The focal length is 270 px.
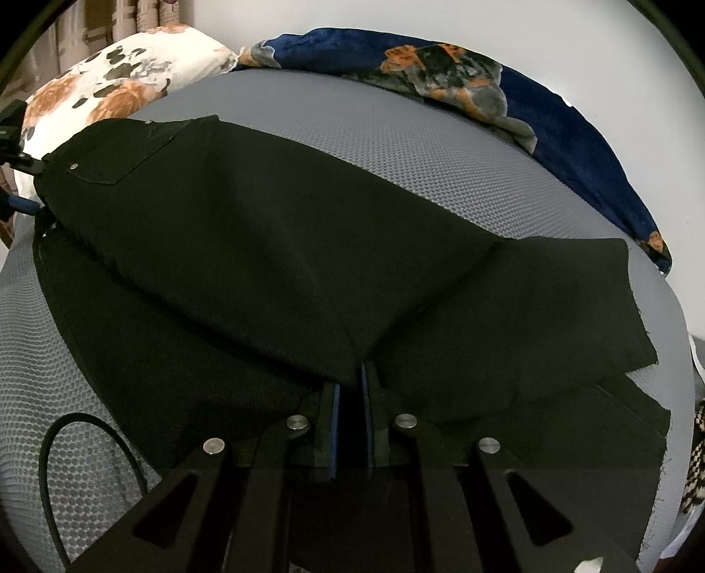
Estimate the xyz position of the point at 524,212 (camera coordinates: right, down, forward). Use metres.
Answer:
(0.170, -0.085, 0.218)

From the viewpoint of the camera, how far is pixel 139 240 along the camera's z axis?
0.132 meters

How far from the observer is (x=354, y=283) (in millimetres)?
135

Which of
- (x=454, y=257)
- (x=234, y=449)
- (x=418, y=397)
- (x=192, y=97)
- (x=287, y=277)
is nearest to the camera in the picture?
(x=234, y=449)

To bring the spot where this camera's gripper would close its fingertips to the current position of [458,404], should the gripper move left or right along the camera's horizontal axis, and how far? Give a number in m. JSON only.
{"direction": "right", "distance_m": 0.045}

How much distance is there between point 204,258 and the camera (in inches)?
5.23

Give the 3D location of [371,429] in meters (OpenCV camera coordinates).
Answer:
(0.006, 0.041, 0.077)

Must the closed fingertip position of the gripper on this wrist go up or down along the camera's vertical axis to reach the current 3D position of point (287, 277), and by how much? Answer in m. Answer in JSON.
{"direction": "up", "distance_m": 0.046}

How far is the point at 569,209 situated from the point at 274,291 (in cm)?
35.2

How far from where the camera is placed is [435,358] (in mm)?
114

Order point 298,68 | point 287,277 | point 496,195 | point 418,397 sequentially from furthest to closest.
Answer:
point 298,68 → point 496,195 → point 287,277 → point 418,397

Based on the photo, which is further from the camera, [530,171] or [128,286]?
[530,171]

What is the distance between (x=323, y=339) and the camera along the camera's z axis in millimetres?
117

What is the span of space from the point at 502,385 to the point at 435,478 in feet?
0.252

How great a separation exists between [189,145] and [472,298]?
264 mm

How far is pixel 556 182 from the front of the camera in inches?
11.06

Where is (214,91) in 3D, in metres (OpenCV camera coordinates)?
(-0.247, -0.373, 0.337)

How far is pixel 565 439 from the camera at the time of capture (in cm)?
9.7

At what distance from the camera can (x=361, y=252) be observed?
0.144 metres

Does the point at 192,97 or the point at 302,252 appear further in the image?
the point at 192,97

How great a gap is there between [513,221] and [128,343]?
29.4 cm

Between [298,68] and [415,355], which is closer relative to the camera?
[415,355]

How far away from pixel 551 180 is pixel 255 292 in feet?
1.312

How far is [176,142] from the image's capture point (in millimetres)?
191

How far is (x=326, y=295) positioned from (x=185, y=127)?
0.844 feet

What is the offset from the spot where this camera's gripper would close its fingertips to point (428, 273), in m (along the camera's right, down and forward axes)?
(0.040, -0.050, 0.011)

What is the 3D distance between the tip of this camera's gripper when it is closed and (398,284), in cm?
4.9
